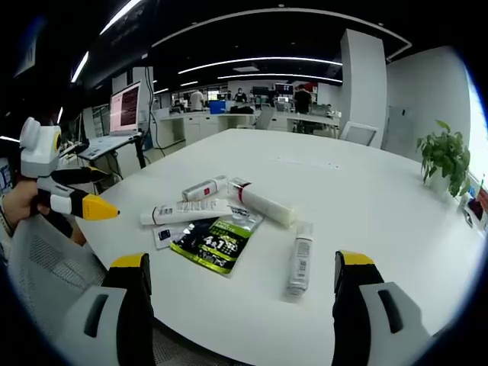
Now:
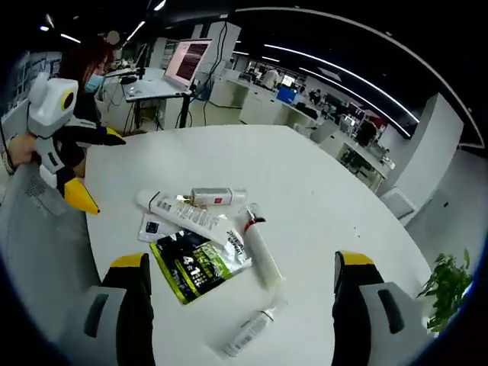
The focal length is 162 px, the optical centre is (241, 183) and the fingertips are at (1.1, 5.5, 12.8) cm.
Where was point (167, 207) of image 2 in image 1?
[169, 211]
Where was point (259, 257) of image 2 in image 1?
[264, 209]
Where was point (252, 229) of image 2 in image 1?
[245, 193]
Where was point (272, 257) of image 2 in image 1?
[273, 201]
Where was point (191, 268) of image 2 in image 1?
[215, 244]
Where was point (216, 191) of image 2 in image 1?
[202, 184]
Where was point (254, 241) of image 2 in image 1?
[252, 200]
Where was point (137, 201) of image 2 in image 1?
[141, 223]
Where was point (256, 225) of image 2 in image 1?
[246, 188]
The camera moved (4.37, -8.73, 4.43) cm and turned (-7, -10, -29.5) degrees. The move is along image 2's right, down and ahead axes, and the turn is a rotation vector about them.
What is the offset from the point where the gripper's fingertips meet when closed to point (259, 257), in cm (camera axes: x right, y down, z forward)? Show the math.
Same point in image 1: (264, 209)
Lens distortion: too large to triangulate
Depth ≈ 25.7 cm
Right of the camera ≈ 3.1 cm
Down from the camera ≈ 12.8 cm
Offset = (right, down, depth) - fingertips = (3.1, 12.8, 25.7) - (1.1, 5.5, 12.8) = (2.0, 7.3, 12.9) cm
If I closed now, would that point be between the fingertips? no
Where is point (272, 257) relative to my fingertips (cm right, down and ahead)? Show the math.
Same point in image 1: (273, 201)
Lens distortion: too large to triangulate
Depth ≈ 24.9 cm
Right of the camera ≈ 5.2 cm
Down from the camera ≈ 12.5 cm
Offset = (right, down, depth) - fingertips = (5.2, 12.5, 24.9) - (1.1, 5.5, 12.8) = (4.1, 7.0, 12.1) cm
If I closed now, would that point be between the fingertips? no
